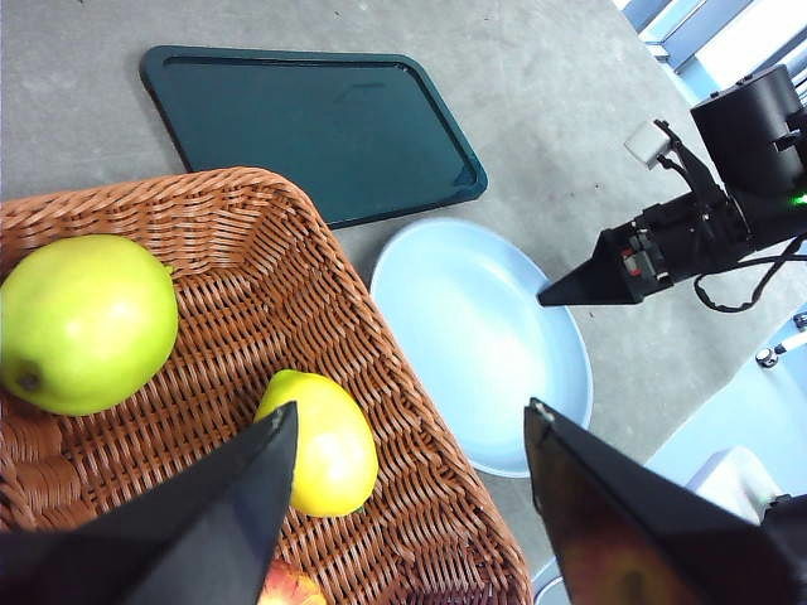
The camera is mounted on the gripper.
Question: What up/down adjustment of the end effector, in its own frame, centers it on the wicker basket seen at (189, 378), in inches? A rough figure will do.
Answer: The gripper's vertical error to the wicker basket seen at (189, 378), expressed in its own frame, is 3 inches down.

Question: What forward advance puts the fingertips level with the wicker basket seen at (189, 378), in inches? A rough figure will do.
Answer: Roughly 7 inches ahead of the tips.

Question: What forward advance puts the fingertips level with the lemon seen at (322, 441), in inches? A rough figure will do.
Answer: Roughly 5 inches ahead of the tips.

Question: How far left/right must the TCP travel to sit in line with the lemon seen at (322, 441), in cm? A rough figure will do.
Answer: Roughly 4 centimeters left for the lemon seen at (322, 441).

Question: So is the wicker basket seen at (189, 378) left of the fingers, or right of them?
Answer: Left, as far as I can tell.

